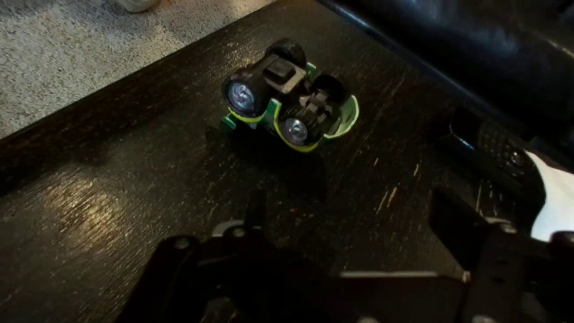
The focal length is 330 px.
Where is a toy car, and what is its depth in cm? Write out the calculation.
Location: (309, 103)
Edge pixels: (243, 68), (324, 141)
Size in pixels = √((324 − 243)² + (141 − 68)²) = 109 px
Actual size ≈ 6.8 cm
Depth = focal length × actual size ÷ size in pixels = 330 × 6.8 ÷ 109 = 20.6 cm
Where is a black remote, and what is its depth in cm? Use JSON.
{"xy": [497, 153], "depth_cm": 29.7}
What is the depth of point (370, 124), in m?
0.28
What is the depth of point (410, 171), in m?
0.27
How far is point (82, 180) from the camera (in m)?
0.17
